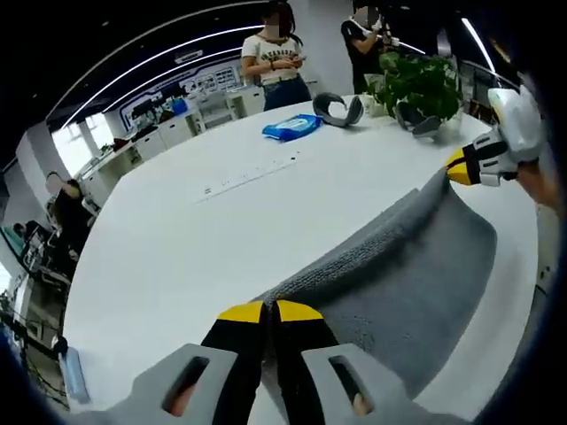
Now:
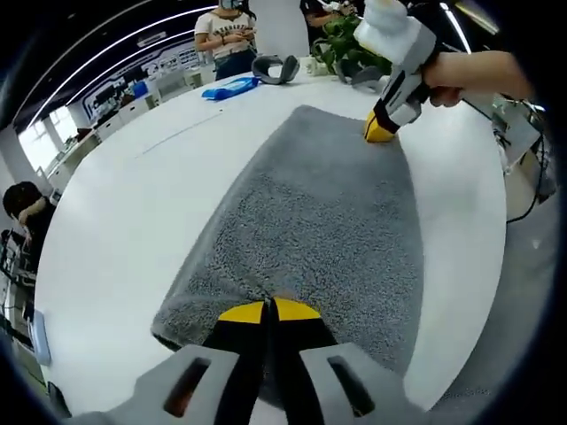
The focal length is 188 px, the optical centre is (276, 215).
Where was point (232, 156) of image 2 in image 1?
[332, 232]
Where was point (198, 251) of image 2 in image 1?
hidden
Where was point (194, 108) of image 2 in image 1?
[257, 146]
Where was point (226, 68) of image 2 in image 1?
[275, 96]
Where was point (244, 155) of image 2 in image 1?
[345, 233]
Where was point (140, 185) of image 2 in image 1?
[217, 247]
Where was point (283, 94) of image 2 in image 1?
[351, 141]
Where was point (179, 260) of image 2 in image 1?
hidden
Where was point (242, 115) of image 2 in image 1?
[322, 170]
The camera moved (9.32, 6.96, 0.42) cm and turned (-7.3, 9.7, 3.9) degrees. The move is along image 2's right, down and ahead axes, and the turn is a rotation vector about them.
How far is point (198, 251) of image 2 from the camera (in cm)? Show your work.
Same point in image 1: hidden, so can't triangulate
Estimated depth ≈ 13.6 cm
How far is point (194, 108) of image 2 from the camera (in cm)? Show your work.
Same point in image 1: (257, 146)
Lens distortion: too large to triangulate
Estimated depth ≈ 45.9 cm
